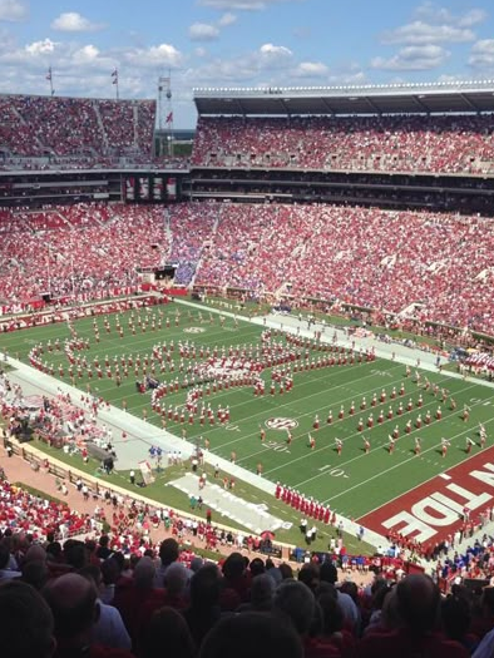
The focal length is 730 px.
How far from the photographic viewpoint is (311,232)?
56.0 meters

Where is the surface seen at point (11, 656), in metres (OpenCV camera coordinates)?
(-0.73, 1.02, 2.25)

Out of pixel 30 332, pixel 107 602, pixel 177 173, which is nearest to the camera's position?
pixel 107 602

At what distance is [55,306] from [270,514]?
95.8 feet

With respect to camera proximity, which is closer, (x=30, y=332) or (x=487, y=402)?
(x=487, y=402)

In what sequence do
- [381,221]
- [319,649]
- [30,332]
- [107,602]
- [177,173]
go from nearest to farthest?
[319,649], [107,602], [30,332], [381,221], [177,173]

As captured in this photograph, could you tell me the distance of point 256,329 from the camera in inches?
1662

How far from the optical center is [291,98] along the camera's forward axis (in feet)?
206

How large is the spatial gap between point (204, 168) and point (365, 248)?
20.3 meters

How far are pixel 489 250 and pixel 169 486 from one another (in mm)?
30921

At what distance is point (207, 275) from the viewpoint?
5392 centimetres

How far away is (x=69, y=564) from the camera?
7.46m

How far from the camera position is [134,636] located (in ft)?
17.5

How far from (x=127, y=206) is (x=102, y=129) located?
941cm

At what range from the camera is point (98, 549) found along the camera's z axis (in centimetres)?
1012

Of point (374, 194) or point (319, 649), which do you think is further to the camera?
point (374, 194)

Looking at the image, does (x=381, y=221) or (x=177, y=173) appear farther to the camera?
(x=177, y=173)

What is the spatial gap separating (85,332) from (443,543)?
26379 millimetres

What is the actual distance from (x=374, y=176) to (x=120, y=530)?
45009 mm

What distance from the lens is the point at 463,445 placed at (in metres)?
26.3

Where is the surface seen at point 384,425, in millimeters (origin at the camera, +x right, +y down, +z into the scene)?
(5309, 3733, 28093)

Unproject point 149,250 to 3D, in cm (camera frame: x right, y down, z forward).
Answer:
(-759, -617, 5700)

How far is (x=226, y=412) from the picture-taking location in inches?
1136
